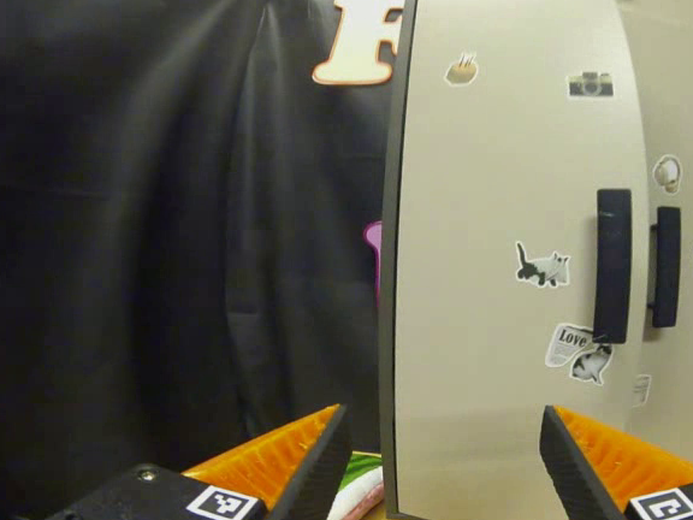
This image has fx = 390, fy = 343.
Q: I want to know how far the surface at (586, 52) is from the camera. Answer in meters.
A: roughly 0.272 m
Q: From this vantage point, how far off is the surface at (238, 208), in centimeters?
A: roughly 76.3 cm
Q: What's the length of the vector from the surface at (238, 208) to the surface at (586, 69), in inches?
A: roughly 26.3 in
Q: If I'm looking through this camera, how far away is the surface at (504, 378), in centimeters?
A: roughly 32.1 cm
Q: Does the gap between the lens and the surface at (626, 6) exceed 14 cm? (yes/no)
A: yes
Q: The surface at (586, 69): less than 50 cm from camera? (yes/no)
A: yes
